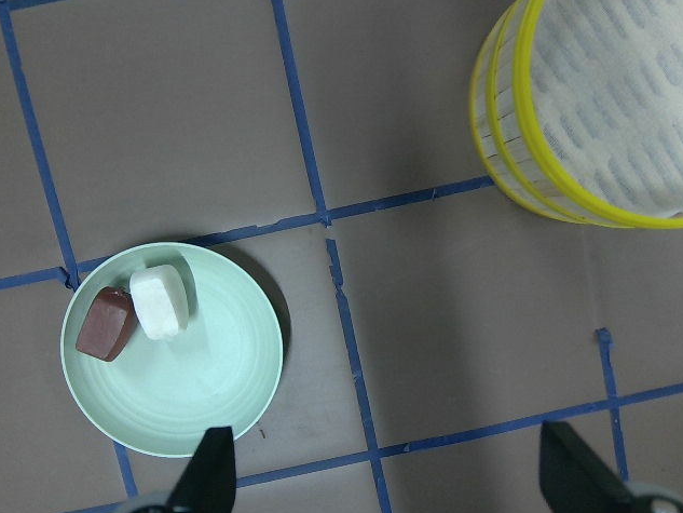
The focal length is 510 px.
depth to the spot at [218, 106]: 45.4 centimeters
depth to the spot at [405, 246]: 47.5 centimeters
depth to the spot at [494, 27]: 41.7 centimeters
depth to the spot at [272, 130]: 45.7 centimeters
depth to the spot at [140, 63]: 44.8 centimeters
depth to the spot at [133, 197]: 46.7 centimeters
